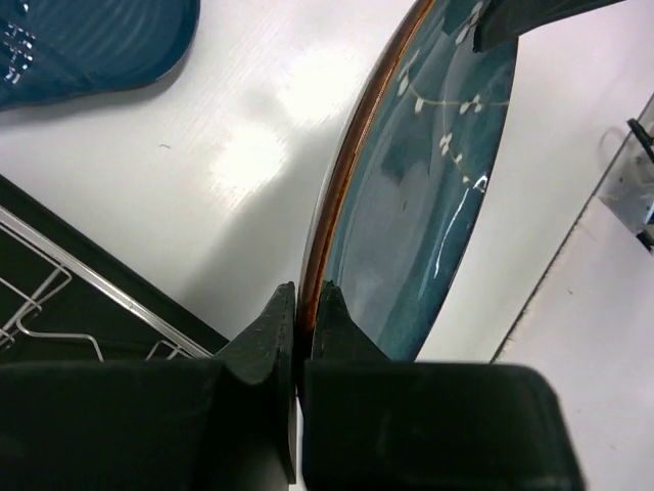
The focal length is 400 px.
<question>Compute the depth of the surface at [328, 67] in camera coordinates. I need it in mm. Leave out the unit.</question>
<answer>410</answer>
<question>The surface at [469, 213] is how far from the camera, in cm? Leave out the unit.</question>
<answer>25.6</answer>
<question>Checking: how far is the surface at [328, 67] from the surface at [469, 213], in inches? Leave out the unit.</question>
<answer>9.5</answer>
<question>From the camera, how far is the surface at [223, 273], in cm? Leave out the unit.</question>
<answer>38.6</answer>
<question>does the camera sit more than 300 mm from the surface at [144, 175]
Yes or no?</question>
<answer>Yes.</answer>
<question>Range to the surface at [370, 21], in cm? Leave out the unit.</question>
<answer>42.1</answer>
